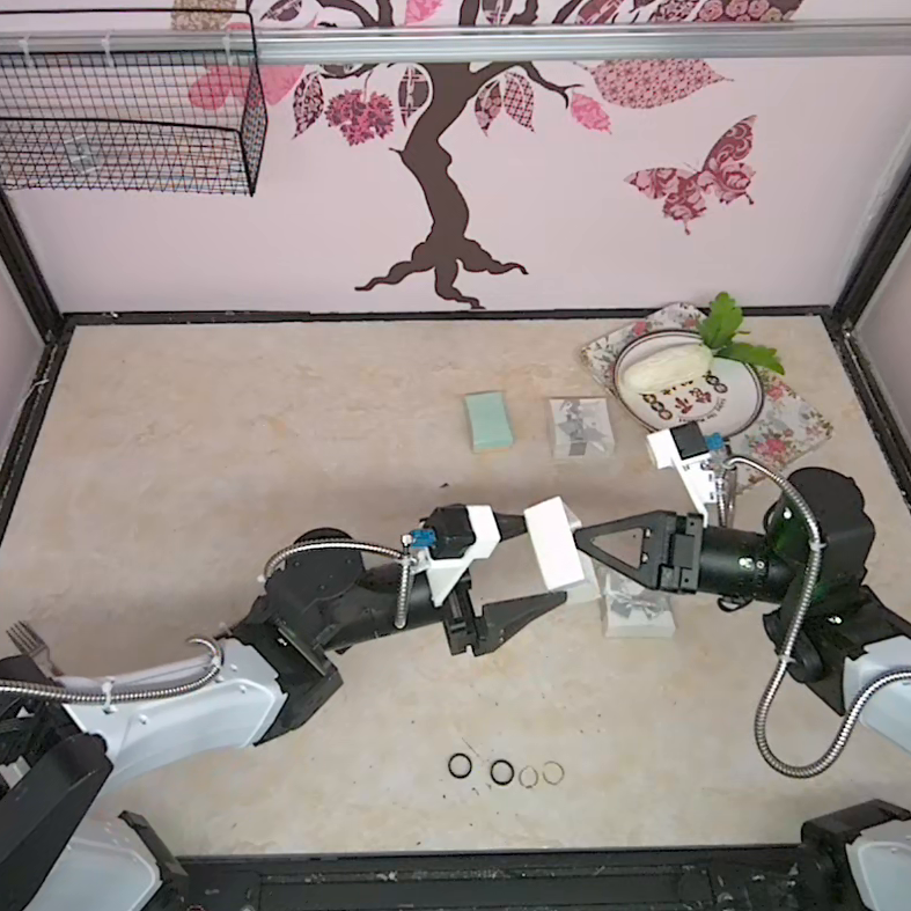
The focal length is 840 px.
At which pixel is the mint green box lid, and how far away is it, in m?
(489, 426), 1.074 m
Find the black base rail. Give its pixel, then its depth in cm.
(673, 909), 76.3 cm
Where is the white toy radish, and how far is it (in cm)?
(720, 332), 116.1 cm
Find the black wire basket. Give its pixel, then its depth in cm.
(115, 102), 96.9 cm
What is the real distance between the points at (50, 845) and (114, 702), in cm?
8.0
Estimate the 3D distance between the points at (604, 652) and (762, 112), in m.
0.689
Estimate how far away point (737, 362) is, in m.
1.146
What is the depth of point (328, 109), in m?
1.034
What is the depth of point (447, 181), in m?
1.120
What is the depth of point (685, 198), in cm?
115.3
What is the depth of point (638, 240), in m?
1.192
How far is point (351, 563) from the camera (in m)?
0.610
